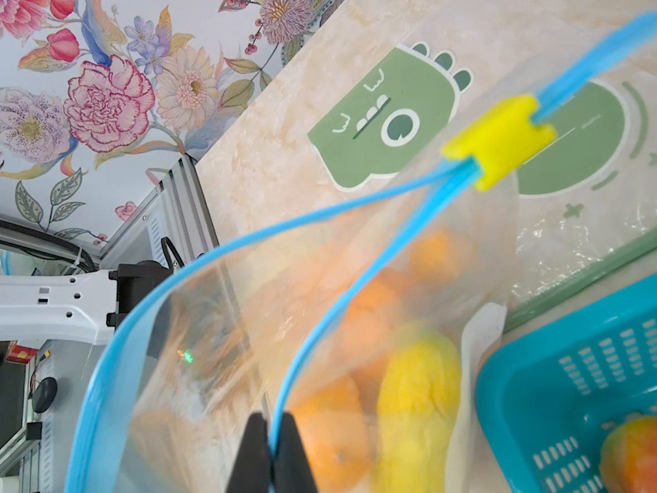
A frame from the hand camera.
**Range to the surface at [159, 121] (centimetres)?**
Its depth is about 60 centimetres.

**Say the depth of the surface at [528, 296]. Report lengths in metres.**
About 0.33 metres from the camera.

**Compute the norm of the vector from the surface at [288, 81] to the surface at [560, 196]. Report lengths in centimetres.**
Roughly 39 centimetres in a straight line.

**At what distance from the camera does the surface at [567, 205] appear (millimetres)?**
Approximately 332 millimetres.

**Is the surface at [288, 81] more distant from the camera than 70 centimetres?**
no

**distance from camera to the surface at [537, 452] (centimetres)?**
22 centimetres or so.

